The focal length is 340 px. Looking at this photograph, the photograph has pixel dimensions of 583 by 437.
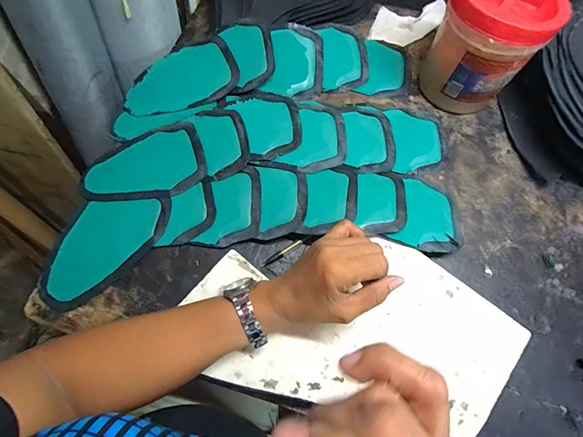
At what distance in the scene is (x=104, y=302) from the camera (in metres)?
0.370

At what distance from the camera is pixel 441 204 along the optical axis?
0.417 meters

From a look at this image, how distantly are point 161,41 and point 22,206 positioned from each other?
0.620 meters

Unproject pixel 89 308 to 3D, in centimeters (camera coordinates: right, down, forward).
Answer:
(-22.5, 10.0, 36.6)

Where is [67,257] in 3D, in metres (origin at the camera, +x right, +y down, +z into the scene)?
(-0.261, 0.045, 0.380)

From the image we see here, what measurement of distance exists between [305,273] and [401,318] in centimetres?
12.8

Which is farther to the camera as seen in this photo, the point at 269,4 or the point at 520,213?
the point at 269,4

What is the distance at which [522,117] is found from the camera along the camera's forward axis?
48.2 cm

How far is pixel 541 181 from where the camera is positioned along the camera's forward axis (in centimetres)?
44.8

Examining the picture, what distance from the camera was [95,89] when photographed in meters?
0.500

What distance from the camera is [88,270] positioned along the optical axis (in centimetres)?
37.5

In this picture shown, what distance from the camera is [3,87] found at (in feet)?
1.500

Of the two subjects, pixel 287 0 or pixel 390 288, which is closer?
pixel 390 288

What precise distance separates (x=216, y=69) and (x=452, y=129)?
0.342 metres

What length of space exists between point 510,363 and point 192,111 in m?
0.476

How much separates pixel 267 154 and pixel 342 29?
0.801 ft

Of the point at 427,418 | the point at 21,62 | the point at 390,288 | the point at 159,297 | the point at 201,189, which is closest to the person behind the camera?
the point at 427,418

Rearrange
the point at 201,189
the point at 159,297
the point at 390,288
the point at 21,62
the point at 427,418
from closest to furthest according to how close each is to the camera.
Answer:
1. the point at 427,418
2. the point at 390,288
3. the point at 159,297
4. the point at 201,189
5. the point at 21,62

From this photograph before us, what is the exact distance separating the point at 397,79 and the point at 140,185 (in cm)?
39.5

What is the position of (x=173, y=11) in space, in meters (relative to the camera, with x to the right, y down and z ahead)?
(-0.176, -0.309, 0.494)

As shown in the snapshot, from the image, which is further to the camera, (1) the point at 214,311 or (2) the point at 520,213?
(2) the point at 520,213

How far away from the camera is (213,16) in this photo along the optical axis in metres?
0.521

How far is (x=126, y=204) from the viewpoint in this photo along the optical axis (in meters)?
0.406
